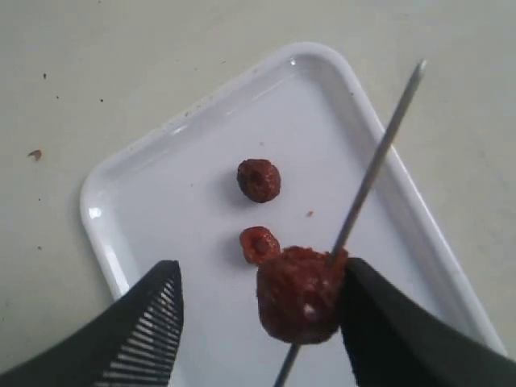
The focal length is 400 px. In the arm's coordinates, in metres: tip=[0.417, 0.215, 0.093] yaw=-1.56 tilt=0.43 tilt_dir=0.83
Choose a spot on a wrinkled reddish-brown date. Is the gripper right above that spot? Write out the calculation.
Wrinkled reddish-brown date: pixel (298, 288)
Spot straight below the gripper: (261, 289)
Error right in the picture ≈ 0.013 m
Error up in the picture ≈ 0.007 m
Picture right, in the arm's axes = (cos(yaw), sin(yaw)) = (cos(-1.56), sin(-1.56)) = (0.011, -1.000)
Picture up, in the arm's axes = (-sin(yaw), cos(yaw)) = (1.000, 0.011)
Move = error right × picture right + error up × picture up = 0.013 × (0.011, -1.000) + 0.007 × (1.000, 0.011) = (0.007, -0.013) m
New position = tip + move = (0.417, 0.215) + (0.007, -0.013) = (0.424, 0.202) m
Distance to move = √(0.007² + (-0.013)²) = 0.015 m
Lined up (within 0.02 m)? 0.015 < 0.02, so yes
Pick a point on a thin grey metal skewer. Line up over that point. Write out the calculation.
Thin grey metal skewer: pixel (384, 145)
Spot straight below the gripper: (261, 289)
Error right in the picture ≈ 0.033 m
Error up in the picture ≈ 0.046 m
Picture right, in the arm's axes = (cos(yaw), sin(yaw)) = (cos(-1.56), sin(-1.56)) = (0.011, -1.000)
Picture up, in the arm's axes = (-sin(yaw), cos(yaw)) = (1.000, 0.011)
Move = error right × picture right + error up × picture up = 0.033 × (0.011, -1.000) + 0.046 × (1.000, 0.011) = (0.046, -0.032) m
New position = tip + move = (0.417, 0.215) + (0.046, -0.032) = (0.463, 0.183) m
Distance to move = √(0.046² + (-0.032)²) = 0.056 m
Lined up already (within 0.02 m)? 0.056 ≥ 0.02, so no
